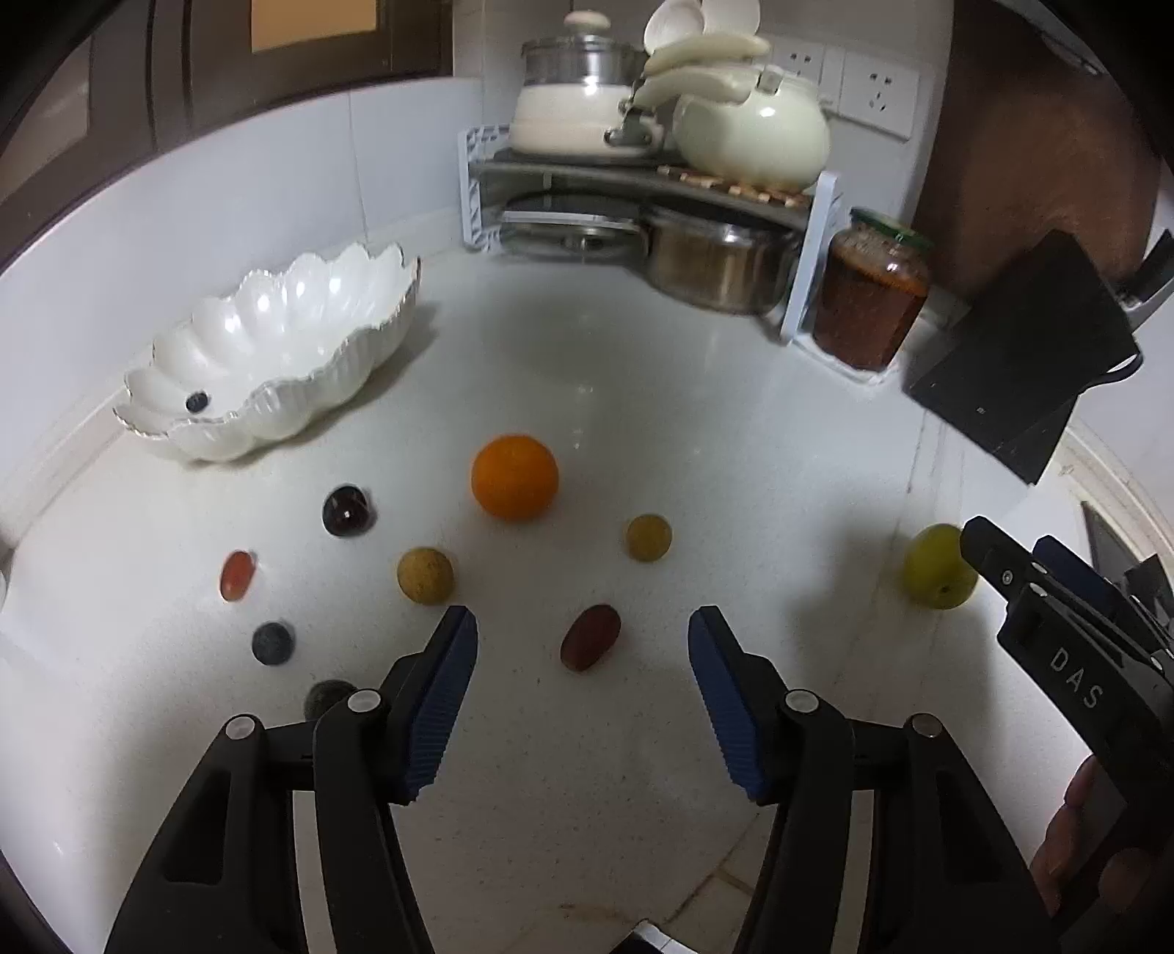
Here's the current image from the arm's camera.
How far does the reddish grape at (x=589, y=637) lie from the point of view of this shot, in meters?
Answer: 0.178m.
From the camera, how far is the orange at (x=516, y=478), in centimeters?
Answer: 21.4cm.
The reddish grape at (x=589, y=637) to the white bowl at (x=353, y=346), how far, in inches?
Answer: 8.2in.
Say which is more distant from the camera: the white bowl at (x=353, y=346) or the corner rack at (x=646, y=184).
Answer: The corner rack.
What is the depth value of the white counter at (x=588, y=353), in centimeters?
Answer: 34.3cm.
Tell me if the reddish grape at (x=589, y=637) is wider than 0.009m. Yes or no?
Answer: Yes.
